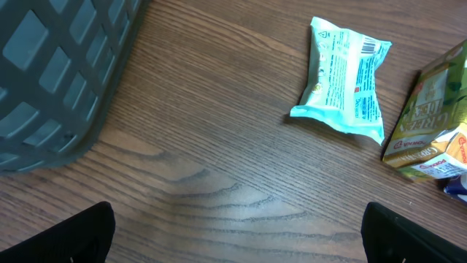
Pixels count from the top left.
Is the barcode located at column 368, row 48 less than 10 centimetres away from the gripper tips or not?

No

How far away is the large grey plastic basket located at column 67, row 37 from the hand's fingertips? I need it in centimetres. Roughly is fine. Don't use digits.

Twelve centimetres

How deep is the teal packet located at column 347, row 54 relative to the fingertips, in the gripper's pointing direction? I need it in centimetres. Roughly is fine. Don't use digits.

Seventeen centimetres

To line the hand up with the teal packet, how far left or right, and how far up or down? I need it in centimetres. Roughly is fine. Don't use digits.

Eleven centimetres to the right; four centimetres up

